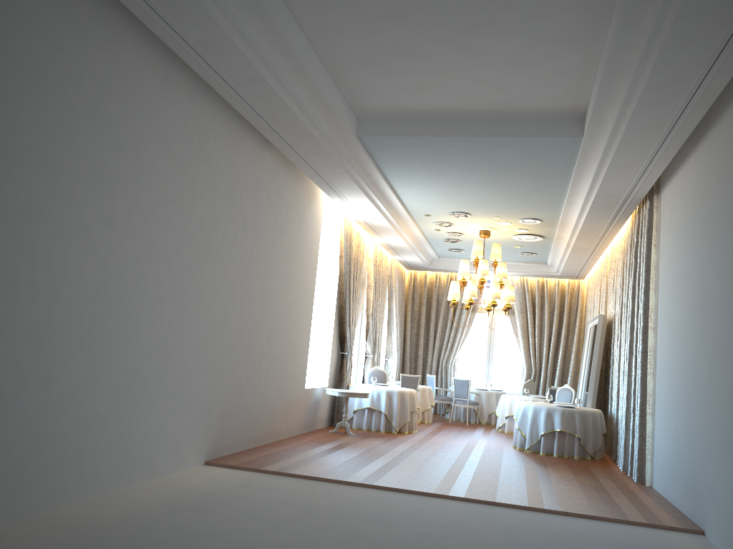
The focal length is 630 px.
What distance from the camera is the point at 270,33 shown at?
5876mm

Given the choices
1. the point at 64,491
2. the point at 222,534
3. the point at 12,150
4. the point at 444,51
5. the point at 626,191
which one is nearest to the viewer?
the point at 12,150

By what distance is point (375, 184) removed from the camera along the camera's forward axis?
10.5 meters

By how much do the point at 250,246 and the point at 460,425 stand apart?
28.3 feet

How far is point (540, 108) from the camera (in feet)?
25.2

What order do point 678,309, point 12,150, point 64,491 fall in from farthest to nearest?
point 678,309 → point 64,491 → point 12,150

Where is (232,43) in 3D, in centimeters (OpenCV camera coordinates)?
(-120, -207, 569)

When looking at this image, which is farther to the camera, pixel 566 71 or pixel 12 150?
pixel 566 71

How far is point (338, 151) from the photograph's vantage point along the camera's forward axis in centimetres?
860

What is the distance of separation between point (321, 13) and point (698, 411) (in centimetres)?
555

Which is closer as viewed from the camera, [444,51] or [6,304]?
[6,304]

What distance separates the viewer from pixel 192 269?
6959 millimetres

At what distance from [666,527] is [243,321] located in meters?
5.36

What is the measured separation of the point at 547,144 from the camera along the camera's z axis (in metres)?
8.21

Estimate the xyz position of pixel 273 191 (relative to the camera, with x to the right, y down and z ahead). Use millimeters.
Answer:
(-1322, -1189, 9054)

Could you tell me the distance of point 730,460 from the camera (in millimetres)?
5597

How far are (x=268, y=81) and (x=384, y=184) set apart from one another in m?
4.33

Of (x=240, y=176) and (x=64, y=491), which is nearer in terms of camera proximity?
(x=64, y=491)

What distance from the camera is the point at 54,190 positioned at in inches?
191

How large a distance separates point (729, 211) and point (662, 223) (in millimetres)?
2984

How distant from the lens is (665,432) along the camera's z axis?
8.05 m

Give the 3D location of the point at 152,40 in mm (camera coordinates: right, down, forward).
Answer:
(-2017, -2206, 5974)

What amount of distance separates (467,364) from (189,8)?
69.0 ft
